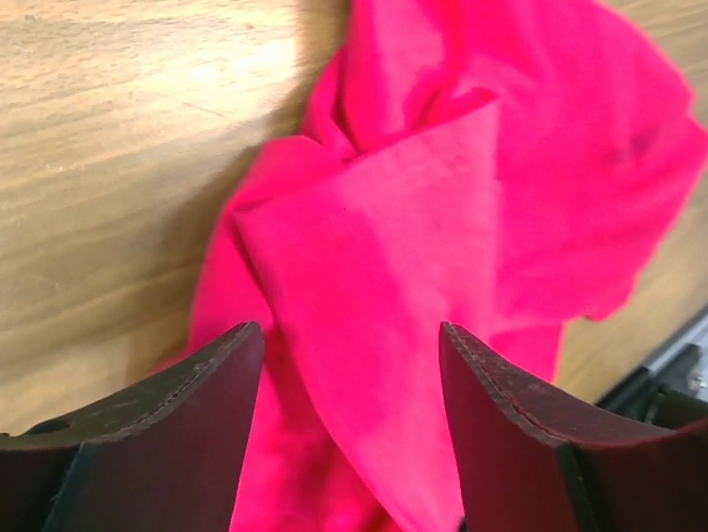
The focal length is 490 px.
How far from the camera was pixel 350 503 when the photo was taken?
0.206 m

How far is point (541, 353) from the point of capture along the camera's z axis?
346 millimetres

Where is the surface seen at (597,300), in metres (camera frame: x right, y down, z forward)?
(0.167, 0.024, 0.328)

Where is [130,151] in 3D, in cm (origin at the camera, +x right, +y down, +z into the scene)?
(-8.2, -4.2, 18.3)

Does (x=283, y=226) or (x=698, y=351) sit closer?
(x=283, y=226)

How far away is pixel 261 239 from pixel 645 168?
13.15 inches

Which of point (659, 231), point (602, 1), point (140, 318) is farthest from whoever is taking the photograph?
point (659, 231)

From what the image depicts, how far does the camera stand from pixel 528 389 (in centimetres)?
9.0

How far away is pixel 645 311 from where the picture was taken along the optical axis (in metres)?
0.435

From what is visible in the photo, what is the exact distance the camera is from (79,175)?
0.175 metres

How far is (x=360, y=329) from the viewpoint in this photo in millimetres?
198

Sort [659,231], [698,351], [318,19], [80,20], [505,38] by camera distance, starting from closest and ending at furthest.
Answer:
[80,20] < [318,19] < [505,38] < [659,231] < [698,351]

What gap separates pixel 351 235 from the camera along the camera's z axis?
188 mm

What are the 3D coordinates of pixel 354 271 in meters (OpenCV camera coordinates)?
(0.000, 0.002, 0.191)

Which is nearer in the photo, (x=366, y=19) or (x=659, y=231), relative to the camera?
(x=366, y=19)

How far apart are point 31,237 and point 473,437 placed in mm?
159

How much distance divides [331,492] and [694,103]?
1.458ft

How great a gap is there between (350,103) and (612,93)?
0.652 feet

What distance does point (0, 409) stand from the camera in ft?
0.567

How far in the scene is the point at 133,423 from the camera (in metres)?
0.076

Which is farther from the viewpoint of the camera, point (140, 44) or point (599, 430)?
point (140, 44)

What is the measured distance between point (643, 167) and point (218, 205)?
327 mm

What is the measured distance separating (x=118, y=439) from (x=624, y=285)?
1.254ft
